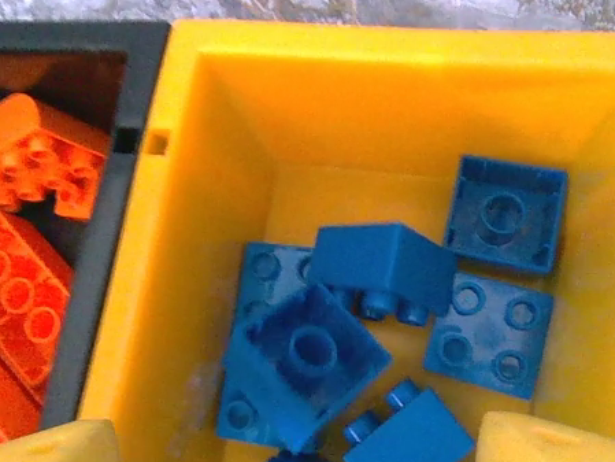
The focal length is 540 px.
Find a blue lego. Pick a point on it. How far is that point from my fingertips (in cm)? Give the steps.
Where the fingertips would meet: at (298, 441), depth ≈ 9.3 cm
Blue lego: at (507, 204), depth ≈ 16.2 cm
Ahead = object depth - fingertip depth = 16.2 - 9.3 = 6.9 cm
Right of the fingertips ≈ 6.4 cm
Down from the fingertips ≈ -4.6 cm
Distance = sqrt(ahead^2 + right^2 + down^2) = sqrt(6.9^2 + 6.4^2 + (-4.6)^2) = 10.5 cm
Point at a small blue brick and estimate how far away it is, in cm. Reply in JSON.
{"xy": [402, 454], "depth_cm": 14.4}
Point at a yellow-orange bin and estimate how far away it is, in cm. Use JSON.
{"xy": [288, 129], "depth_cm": 16.5}
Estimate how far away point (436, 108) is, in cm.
13.7
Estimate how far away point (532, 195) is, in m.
0.16
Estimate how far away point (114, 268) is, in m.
0.13
